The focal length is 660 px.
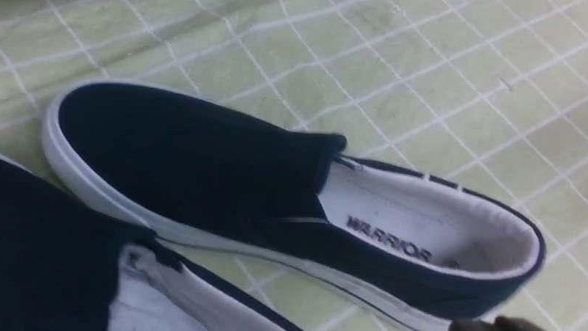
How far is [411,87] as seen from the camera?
537 mm

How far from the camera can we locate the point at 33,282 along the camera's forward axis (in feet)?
1.010

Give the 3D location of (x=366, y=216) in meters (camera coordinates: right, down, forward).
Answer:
(0.040, 0.028, 0.368)

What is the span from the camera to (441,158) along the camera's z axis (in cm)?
49.8

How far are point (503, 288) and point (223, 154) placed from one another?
0.160 meters

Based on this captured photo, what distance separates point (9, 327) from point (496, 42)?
1.534 ft

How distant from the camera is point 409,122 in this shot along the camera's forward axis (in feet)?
1.683

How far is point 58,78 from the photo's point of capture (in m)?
0.438

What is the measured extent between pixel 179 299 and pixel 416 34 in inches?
13.80

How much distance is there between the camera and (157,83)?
46.3cm

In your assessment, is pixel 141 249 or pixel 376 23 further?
pixel 376 23

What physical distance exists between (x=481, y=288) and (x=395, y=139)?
7.66 inches

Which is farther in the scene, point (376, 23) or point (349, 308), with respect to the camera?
point (376, 23)

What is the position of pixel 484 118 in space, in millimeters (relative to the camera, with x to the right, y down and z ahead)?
(147, -36, 536)

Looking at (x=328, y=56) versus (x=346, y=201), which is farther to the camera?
(x=328, y=56)

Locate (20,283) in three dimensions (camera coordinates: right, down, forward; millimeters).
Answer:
(-131, 57, 306)

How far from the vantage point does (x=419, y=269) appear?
0.323m

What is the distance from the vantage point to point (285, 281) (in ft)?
1.274

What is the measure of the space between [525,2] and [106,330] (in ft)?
1.678

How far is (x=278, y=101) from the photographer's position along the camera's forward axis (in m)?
0.489

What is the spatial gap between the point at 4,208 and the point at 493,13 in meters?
0.466
